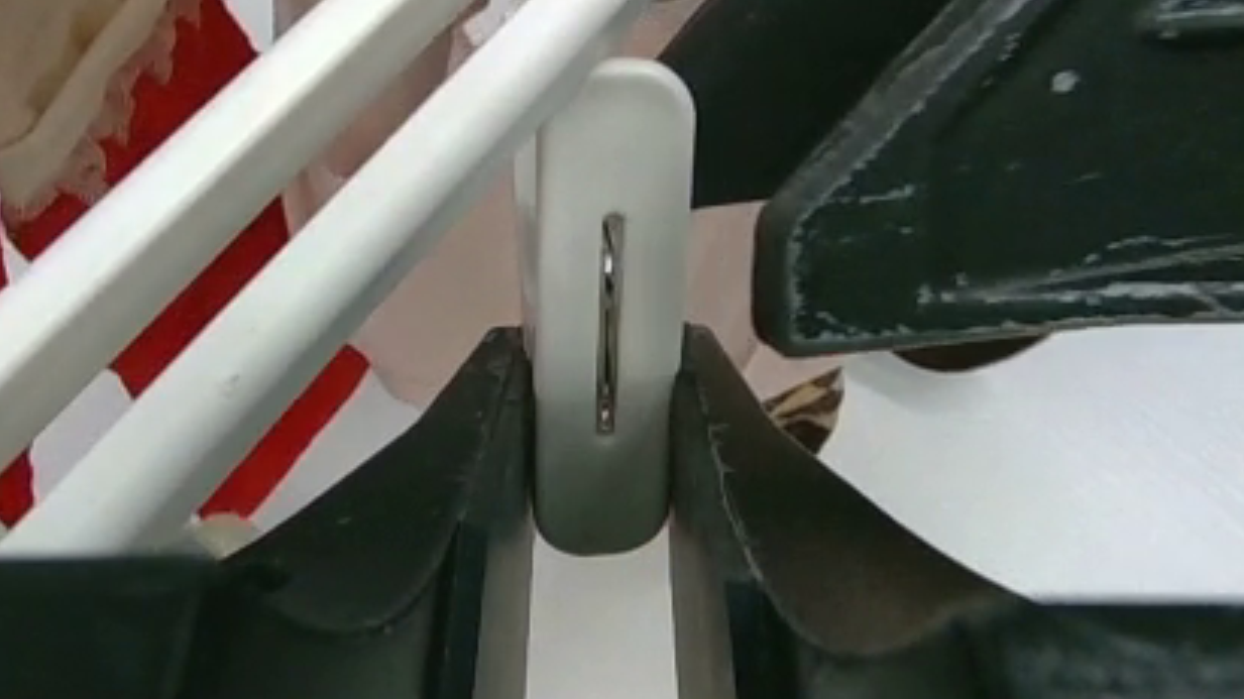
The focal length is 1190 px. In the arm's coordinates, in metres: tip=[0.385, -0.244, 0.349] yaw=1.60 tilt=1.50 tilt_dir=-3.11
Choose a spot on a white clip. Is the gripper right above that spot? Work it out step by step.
White clip: at (603, 288)
Going straight down, the gripper lands at: (601, 359)
Error right in the picture ≈ 0.002 m
Error up in the picture ≈ -0.010 m, ignoring height (the point only appears above the landing spot because of the viewpoint)
Picture right, in the arm's axes = (cos(yaw), sin(yaw)) = (cos(1.60), sin(1.60)) = (-0.029, 1.000)
Picture up, in the arm's axes = (-sin(yaw), cos(yaw)) = (-1.000, -0.029)
Move = error right × picture right + error up × picture up = 0.002 × (-0.029, 1.000) + (-0.010) × (-1.000, -0.029) = (0.010, 0.002) m
Target = tip + move = (0.385, -0.244) + (0.010, 0.002) = (0.395, -0.242) m
Length of the move = √(0.010² + 0.002²) = 0.010 m
Lined up (within 0.02 m)? 0.010 < 0.02, so yes
